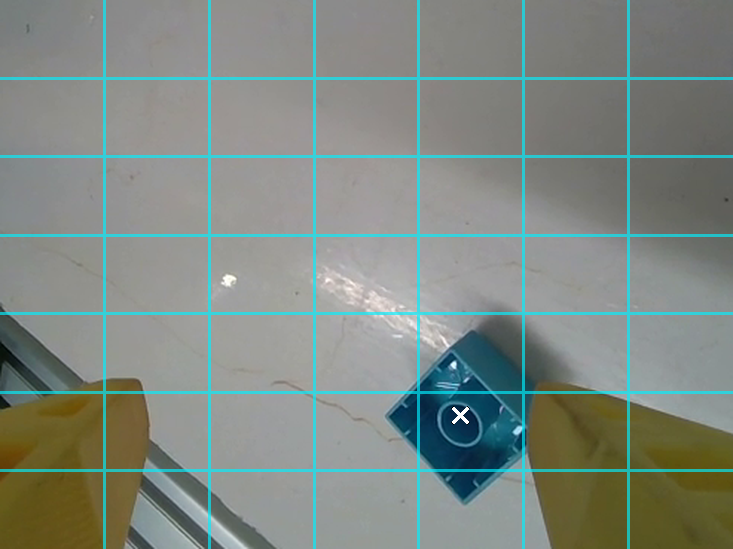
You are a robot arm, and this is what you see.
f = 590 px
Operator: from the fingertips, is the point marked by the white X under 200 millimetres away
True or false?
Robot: True.
